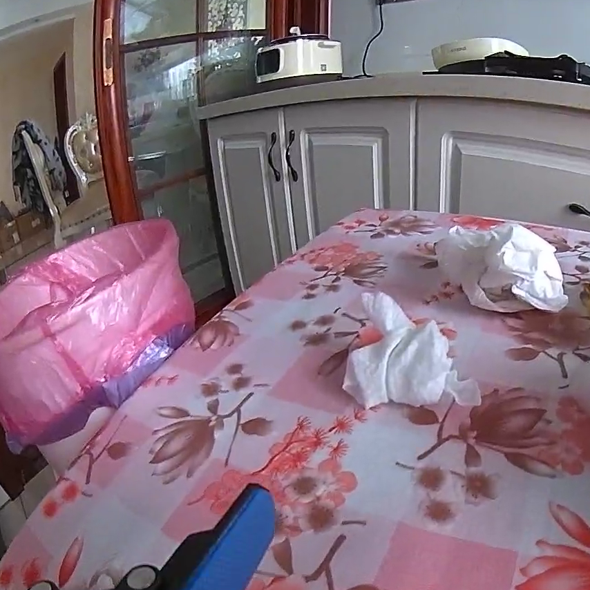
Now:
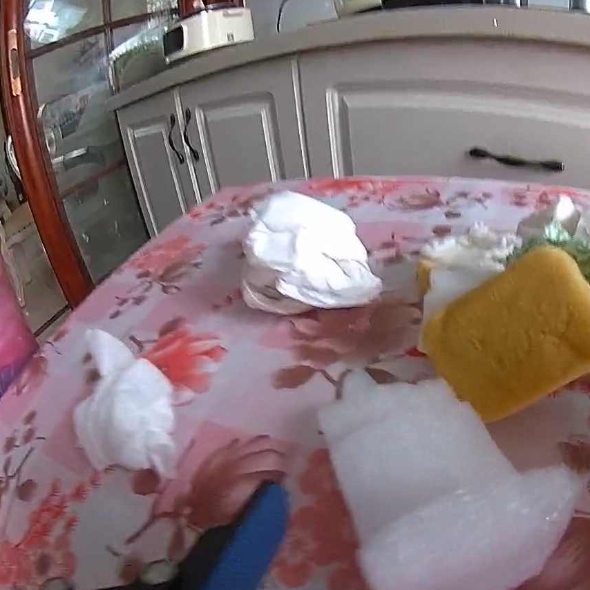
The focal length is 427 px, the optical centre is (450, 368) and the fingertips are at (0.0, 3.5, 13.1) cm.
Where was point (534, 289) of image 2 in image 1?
out of view
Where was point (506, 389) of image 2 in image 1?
out of view
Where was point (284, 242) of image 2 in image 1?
[526, 259]
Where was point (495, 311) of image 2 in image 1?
out of view
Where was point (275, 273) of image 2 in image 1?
[515, 279]
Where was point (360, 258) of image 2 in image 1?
[560, 278]
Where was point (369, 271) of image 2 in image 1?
[562, 289]
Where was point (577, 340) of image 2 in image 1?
out of view
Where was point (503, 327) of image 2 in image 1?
out of view
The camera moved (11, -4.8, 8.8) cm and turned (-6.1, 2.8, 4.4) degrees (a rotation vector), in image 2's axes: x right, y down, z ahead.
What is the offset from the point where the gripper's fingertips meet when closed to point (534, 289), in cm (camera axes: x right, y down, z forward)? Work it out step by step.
In image 1: out of view, so can't triangulate
Depth ≈ 13.8 cm
Right of the camera = (x - centre x) × depth / focal length = (534 - 450) × 13.8 / 427 = 2.7 cm
Down from the camera = (y - centre y) × depth / focal length = (289 - 368) × 13.8 / 427 = -2.6 cm
Offset = (right, down, depth) - fingertips = (2.7, -2.6, 13.8) - (0.0, 3.5, 13.1) = (2.7, -6.1, 0.7) cm
Between the fingers? no
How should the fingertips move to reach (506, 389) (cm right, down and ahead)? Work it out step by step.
In image 1: out of view, so can't triangulate
Depth ≈ 15.6 cm
Right of the camera = (x - centre x) × depth / focal length = (506 - 450) × 15.6 / 427 = 2.0 cm
Down from the camera = (y - centre y) × depth / focal length = (389 - 368) × 15.6 / 427 = 0.8 cm
Offset = (right, down, depth) - fingertips = (2.0, 0.8, 15.6) - (0.0, 3.5, 13.1) = (2.0, -2.7, 2.5) cm
Between the fingers? no
